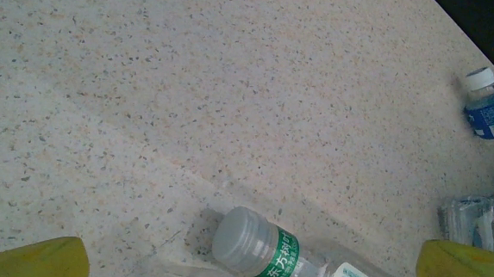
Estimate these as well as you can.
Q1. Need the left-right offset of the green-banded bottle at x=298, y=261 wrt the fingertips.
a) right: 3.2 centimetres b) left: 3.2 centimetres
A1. a

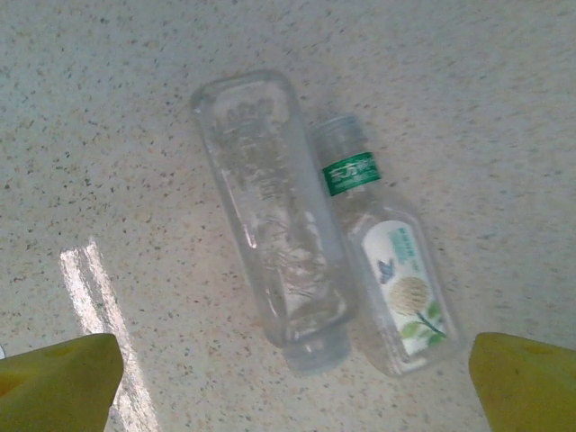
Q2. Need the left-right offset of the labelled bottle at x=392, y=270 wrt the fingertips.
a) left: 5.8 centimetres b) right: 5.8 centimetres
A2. b

